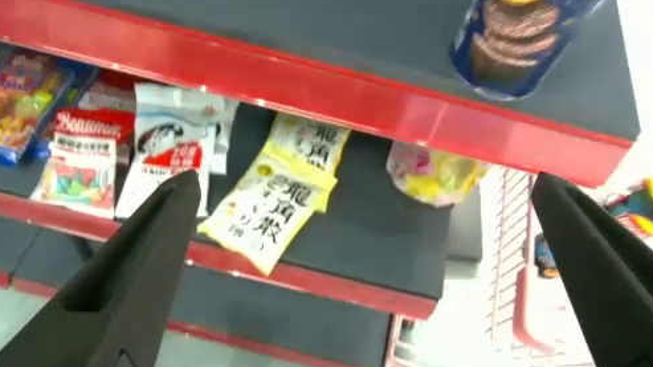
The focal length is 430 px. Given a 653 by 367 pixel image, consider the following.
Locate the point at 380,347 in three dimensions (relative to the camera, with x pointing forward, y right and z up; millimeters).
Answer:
(979, 124, -378)

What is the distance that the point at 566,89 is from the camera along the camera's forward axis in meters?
0.29

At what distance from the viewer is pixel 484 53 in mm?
265

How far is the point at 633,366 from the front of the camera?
0.251 ft

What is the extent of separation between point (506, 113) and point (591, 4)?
0.08 meters

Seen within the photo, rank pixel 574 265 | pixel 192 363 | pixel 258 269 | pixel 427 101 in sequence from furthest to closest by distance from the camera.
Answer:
pixel 192 363, pixel 258 269, pixel 427 101, pixel 574 265

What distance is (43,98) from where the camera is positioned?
0.71 meters

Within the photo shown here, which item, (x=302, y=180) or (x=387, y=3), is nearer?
(x=387, y=3)

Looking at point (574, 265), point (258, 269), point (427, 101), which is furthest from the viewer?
point (258, 269)

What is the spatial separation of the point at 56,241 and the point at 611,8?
3.705 ft

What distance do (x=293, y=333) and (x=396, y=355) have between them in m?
0.26

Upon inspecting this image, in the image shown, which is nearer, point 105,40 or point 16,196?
point 105,40

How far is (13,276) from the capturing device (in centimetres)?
98.0

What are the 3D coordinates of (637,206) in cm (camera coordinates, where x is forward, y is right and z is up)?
(43.2, 31.3, -2.3)

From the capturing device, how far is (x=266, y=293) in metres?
1.02

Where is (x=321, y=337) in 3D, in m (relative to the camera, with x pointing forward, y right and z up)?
(0.981, -0.013, -0.353)

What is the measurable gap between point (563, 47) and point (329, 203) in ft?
1.59

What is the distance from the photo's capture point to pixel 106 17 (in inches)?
11.60

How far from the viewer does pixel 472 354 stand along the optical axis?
1082 mm

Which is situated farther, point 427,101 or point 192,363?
point 192,363

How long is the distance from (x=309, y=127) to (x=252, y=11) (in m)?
0.44

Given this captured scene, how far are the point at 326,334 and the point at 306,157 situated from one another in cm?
47.6

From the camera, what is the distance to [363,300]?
662 millimetres
